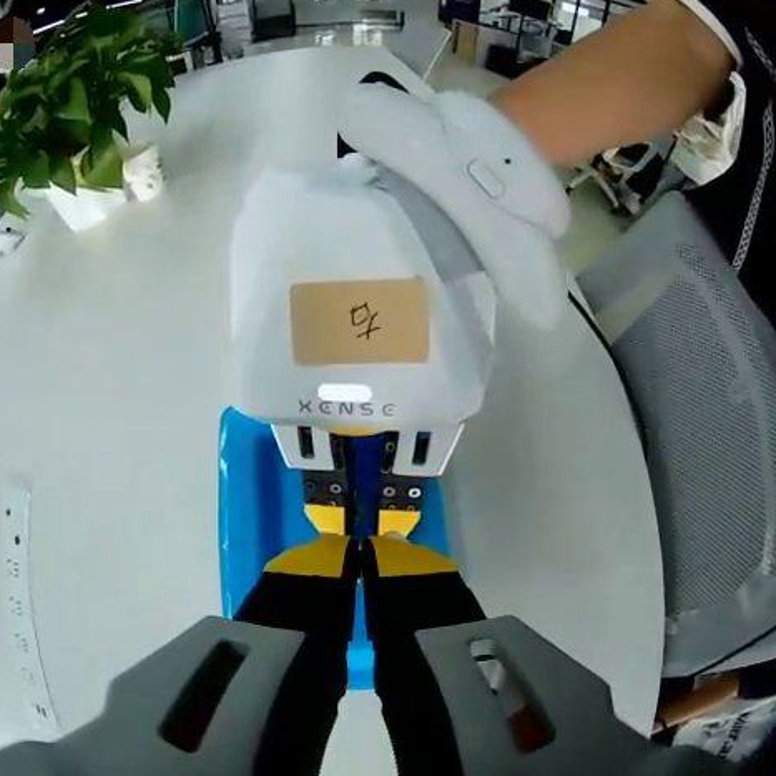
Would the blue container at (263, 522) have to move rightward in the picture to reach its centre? yes
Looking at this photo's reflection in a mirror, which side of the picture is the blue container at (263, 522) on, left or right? right
